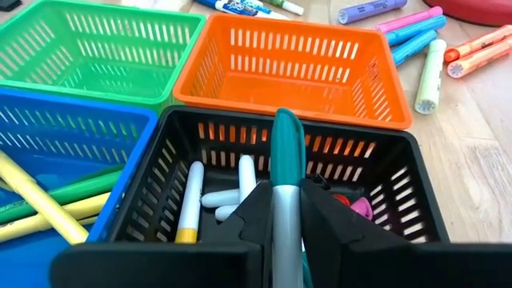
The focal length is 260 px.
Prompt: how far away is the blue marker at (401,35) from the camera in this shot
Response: about 29.7 cm

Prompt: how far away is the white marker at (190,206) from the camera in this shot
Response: about 16.3 cm

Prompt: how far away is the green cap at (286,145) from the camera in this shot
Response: about 11.2 cm

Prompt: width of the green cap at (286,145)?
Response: about 1.5 cm

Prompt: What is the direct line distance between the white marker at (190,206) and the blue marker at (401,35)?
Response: about 29.6 cm

